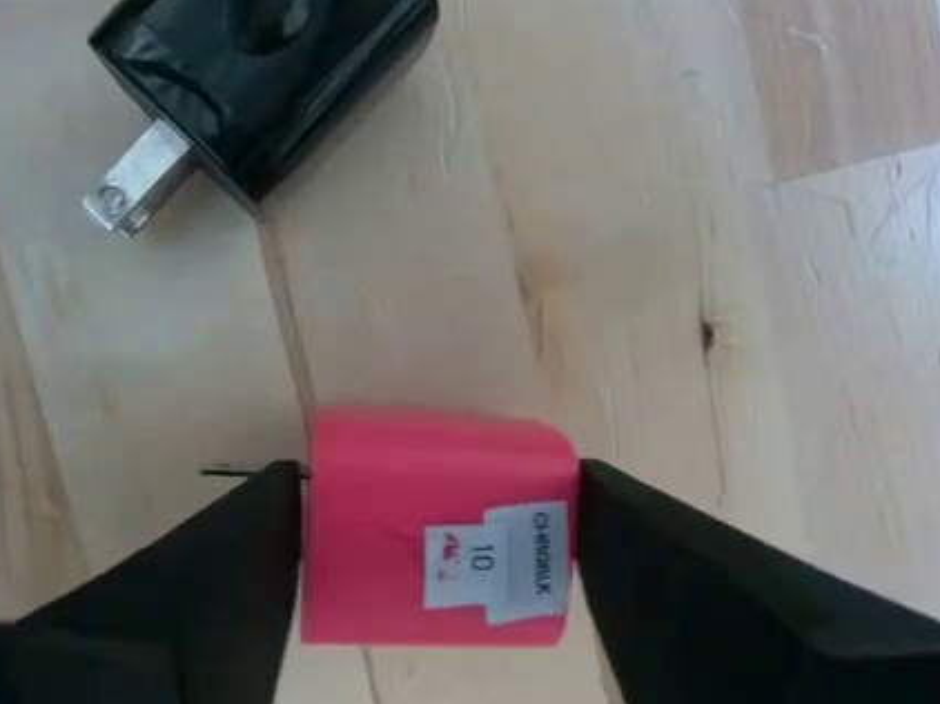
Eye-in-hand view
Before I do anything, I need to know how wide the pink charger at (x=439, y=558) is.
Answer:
3.7 cm
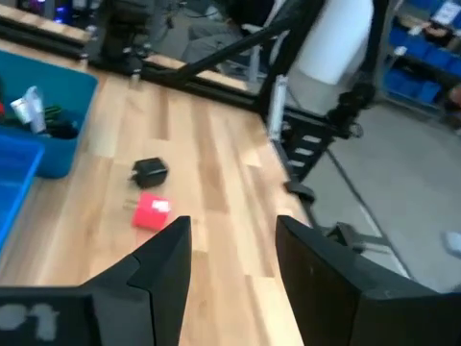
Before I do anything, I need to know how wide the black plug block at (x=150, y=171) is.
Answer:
4.8 cm
